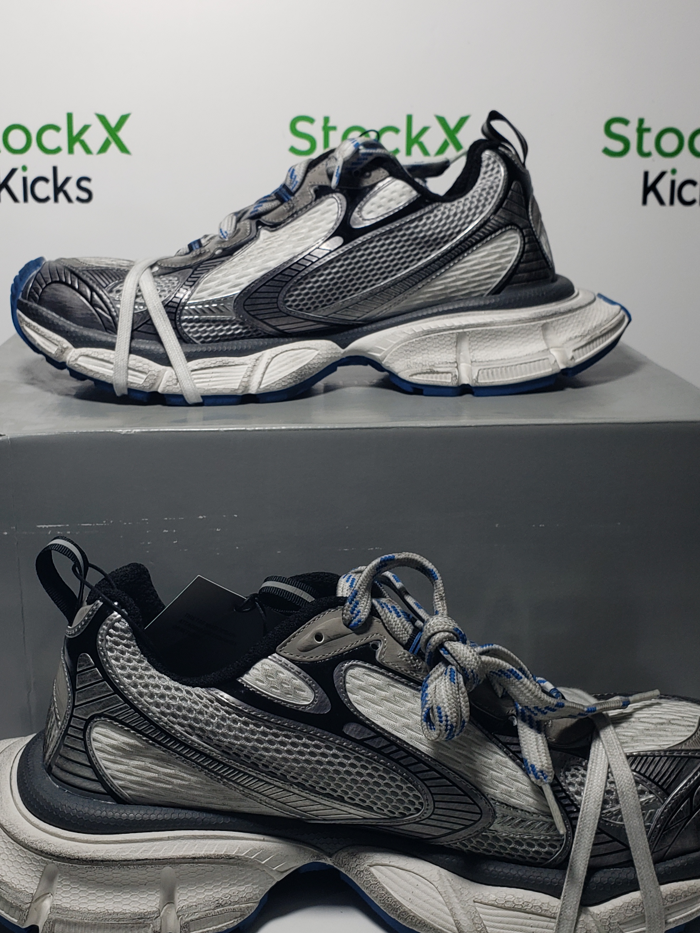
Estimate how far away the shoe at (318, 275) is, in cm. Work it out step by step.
Edges: (16, 332), (544, 225)
Physical size across the view ≈ 28.2 cm
Size in pixels = √((544 - 16)² + (332 - 225)²) = 539 px
Focal length ≈ 1080 px
Distance from the camera = focal length · physical size / size in pixels = 1080 · 28.2 / 539 = 56.5 cm
